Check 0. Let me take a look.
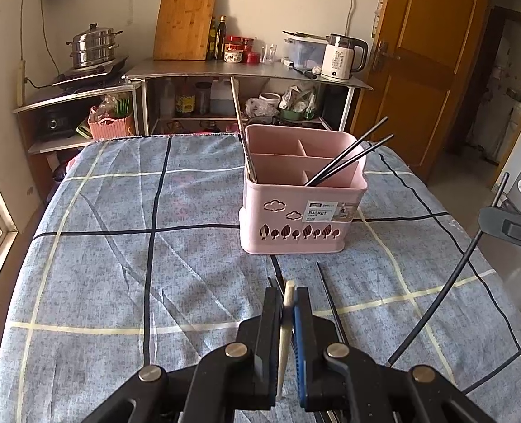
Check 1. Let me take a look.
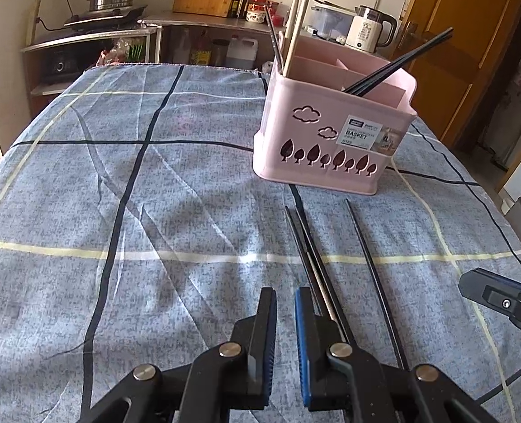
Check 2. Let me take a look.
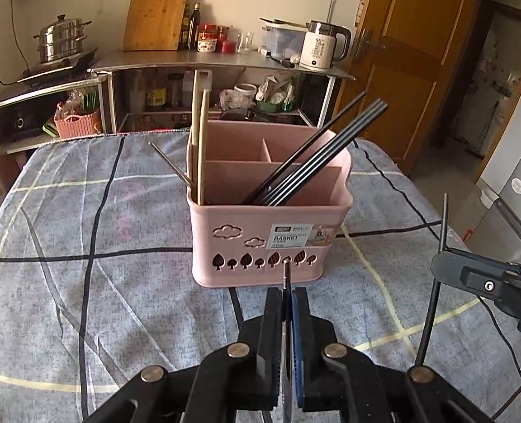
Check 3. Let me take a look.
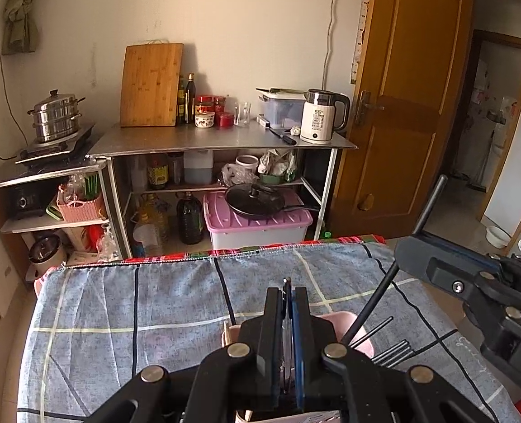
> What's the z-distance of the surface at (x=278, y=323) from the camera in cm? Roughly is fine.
The depth is 9 centimeters.
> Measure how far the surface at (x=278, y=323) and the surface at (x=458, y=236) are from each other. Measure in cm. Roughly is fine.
That's roughly 256 centimeters.
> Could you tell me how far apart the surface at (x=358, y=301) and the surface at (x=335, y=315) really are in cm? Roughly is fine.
About 22 centimeters apart.
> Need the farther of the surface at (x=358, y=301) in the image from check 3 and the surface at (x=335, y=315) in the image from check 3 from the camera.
I think the surface at (x=358, y=301) in the image from check 3.
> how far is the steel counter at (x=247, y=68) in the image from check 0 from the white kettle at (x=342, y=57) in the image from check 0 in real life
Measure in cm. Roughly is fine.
It comes to 46 centimeters.
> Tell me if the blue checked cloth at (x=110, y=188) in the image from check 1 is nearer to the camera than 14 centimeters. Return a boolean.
False
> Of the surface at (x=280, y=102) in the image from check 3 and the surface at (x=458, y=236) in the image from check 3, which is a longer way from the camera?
The surface at (x=458, y=236) in the image from check 3, it's more distant.
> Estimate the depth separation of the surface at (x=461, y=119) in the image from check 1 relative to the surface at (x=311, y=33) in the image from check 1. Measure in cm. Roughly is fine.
19 centimeters.
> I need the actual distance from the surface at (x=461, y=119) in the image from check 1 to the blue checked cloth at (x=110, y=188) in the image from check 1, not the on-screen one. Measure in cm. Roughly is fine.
Estimated: 202 centimeters.
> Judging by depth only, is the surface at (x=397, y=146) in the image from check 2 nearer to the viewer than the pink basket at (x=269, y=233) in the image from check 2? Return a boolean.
False
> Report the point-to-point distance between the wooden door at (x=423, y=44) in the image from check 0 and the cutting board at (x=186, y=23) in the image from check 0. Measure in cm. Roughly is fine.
Roughly 133 centimeters.
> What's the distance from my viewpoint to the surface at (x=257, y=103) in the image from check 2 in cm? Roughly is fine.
That's 147 centimeters.
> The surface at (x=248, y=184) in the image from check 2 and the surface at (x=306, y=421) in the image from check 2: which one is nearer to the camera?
The surface at (x=306, y=421) in the image from check 2, it seems.
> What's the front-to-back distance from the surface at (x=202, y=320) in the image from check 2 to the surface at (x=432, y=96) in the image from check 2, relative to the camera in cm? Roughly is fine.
Something like 118 centimeters.
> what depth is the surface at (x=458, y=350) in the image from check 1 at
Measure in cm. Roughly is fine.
Approximately 17 centimeters.
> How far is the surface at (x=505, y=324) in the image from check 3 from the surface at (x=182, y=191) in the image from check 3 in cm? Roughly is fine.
I'd say 153 centimeters.
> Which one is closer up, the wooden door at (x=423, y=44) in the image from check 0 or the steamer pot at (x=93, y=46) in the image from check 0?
The steamer pot is nearer.
